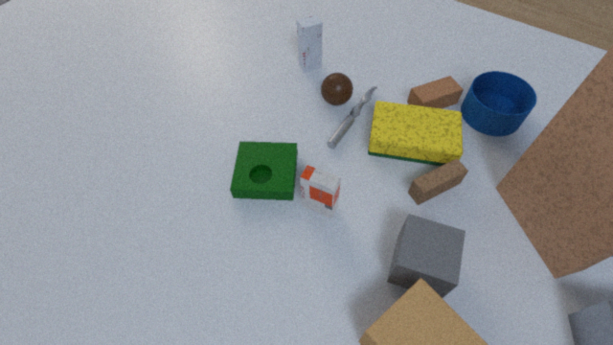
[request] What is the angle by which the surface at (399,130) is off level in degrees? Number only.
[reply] 0
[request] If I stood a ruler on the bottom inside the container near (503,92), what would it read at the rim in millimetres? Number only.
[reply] 33
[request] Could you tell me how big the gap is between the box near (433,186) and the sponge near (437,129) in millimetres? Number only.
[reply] 5
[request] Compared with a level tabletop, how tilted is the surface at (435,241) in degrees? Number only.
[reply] 0
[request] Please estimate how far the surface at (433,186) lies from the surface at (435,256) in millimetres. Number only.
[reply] 84
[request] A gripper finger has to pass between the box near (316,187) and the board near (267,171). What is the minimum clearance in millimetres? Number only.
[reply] 11
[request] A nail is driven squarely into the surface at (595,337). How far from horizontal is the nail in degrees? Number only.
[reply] 0
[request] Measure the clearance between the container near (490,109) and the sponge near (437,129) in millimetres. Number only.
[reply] 18
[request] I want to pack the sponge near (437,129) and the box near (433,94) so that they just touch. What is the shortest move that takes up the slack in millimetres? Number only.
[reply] 6
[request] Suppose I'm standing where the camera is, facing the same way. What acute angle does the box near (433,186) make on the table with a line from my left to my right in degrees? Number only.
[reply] 27
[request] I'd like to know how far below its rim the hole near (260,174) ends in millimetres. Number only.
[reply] 10
